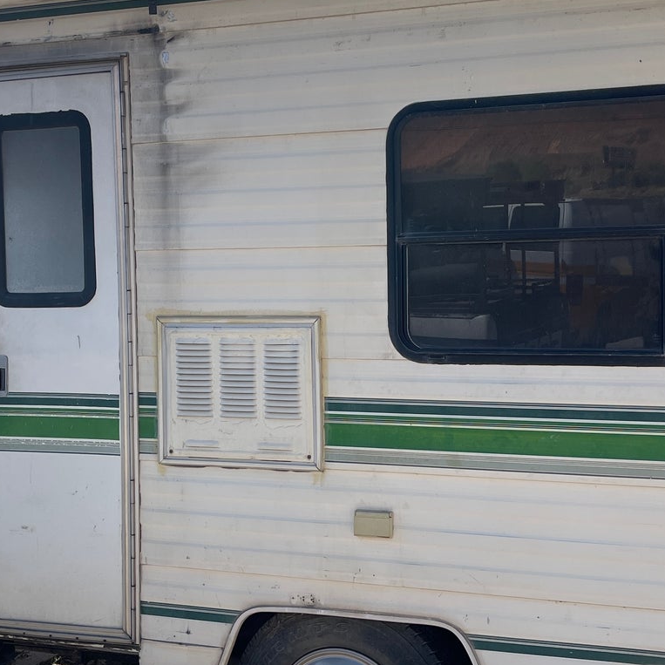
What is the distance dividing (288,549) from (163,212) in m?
1.27

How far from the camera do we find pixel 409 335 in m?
4.03

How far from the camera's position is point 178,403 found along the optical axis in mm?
4293

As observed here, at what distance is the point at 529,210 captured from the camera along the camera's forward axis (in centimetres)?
389

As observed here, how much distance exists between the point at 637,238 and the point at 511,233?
389 millimetres

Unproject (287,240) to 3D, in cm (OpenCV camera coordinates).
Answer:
(-16, -31, 416)

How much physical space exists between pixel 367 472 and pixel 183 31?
1.68m

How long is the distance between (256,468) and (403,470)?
20.8 inches

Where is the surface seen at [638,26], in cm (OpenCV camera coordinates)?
(94, -94, 378)

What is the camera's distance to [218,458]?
4.24 meters

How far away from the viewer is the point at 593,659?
12.5 feet

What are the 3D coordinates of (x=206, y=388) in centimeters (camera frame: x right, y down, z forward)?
(-45, 20, 427)

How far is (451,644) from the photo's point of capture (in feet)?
13.6

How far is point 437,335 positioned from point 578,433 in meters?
0.55

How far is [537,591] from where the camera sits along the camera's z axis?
3.89 metres

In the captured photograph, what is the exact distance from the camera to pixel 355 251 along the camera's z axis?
4.08 meters

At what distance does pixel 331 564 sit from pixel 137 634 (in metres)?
0.82

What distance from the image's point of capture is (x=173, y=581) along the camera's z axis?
14.1 feet
